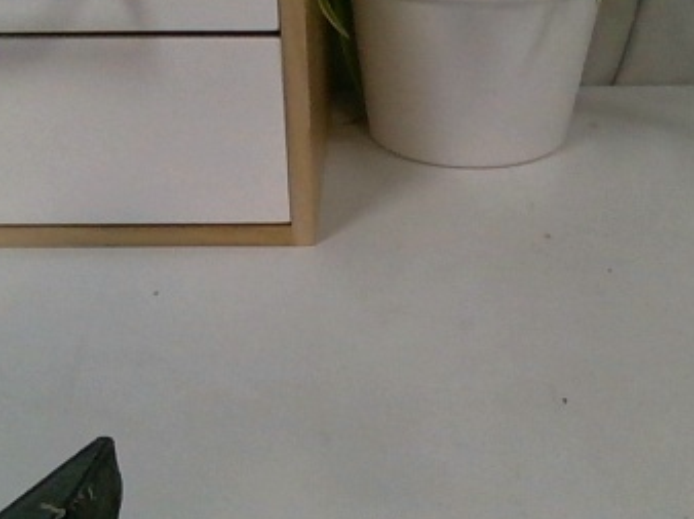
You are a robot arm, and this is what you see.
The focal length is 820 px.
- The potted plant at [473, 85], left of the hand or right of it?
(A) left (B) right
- B
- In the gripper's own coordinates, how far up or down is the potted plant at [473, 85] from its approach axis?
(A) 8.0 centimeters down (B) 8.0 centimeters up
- A
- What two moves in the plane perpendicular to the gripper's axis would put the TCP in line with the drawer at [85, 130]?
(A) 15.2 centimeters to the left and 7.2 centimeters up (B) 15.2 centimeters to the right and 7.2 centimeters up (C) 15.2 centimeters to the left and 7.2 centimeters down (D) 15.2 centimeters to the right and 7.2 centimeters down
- C
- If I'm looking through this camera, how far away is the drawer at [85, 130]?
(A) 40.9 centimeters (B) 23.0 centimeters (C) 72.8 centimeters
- A
